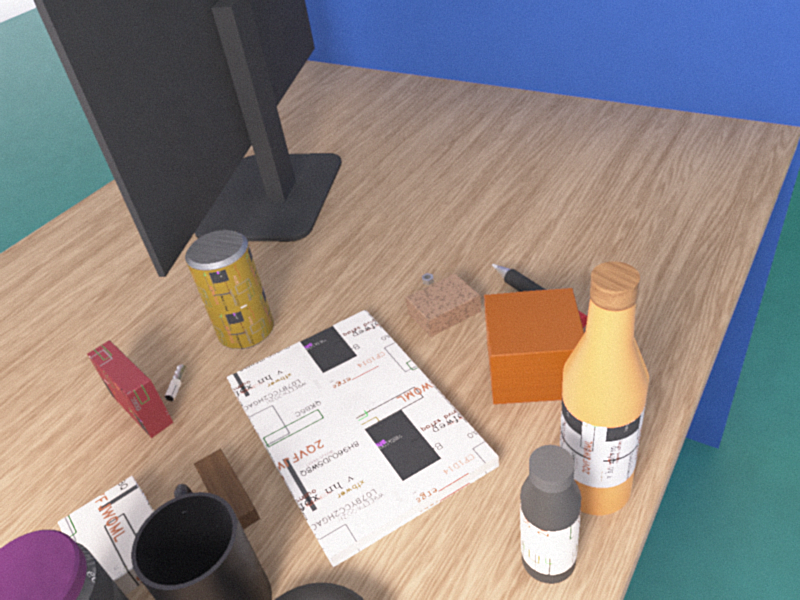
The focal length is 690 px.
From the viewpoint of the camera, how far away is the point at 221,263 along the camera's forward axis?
2.291 feet

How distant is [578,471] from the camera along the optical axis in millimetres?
544

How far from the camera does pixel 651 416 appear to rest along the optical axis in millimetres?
639

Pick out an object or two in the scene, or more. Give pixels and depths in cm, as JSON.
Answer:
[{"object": "battery", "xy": [175, 383], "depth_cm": 73.5}, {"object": "monitor", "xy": [195, 113], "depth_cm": 78.3}]

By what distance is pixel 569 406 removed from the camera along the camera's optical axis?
50.8 cm

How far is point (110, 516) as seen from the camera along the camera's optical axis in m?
0.600

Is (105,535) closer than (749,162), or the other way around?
(105,535)

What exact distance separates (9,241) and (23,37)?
2427mm

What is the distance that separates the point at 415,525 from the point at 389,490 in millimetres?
36

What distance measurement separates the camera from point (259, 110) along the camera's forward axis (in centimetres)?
89.1

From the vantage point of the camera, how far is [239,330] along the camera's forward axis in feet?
2.472

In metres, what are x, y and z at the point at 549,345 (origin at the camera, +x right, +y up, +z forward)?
(0.135, -0.041, 0.628)

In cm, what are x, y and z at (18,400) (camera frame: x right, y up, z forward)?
(-41.8, -11.0, 76.0)

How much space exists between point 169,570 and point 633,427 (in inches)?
14.46

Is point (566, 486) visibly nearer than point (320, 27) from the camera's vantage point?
Yes

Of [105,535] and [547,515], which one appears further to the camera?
[105,535]

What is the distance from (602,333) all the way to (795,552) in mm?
1097

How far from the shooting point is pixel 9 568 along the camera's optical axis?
1.436 ft
